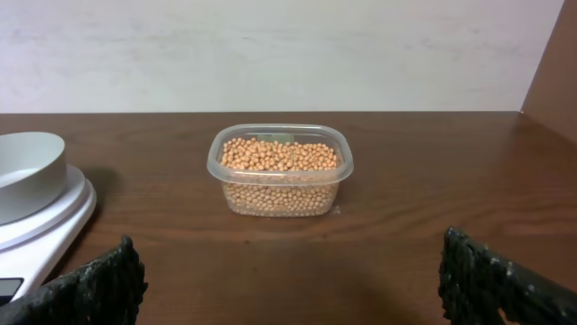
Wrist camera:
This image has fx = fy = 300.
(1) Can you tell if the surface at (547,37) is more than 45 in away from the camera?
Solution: no
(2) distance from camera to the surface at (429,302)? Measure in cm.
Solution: Seen from the camera, the surface at (429,302) lies at a depth of 26.6 cm.
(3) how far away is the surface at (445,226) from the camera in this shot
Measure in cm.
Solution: Looking through the camera, the surface at (445,226) is about 34.6 cm away.
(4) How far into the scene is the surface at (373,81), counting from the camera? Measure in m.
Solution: From the viewpoint of this photo, the surface at (373,81) is 0.591 m away.
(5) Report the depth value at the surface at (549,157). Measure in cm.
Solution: Measured from the camera, the surface at (549,157) is 48.5 cm away.
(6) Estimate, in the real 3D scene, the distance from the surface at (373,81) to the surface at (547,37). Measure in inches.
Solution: distance from the surface at (373,81) to the surface at (547,37) is roughly 13.1 in
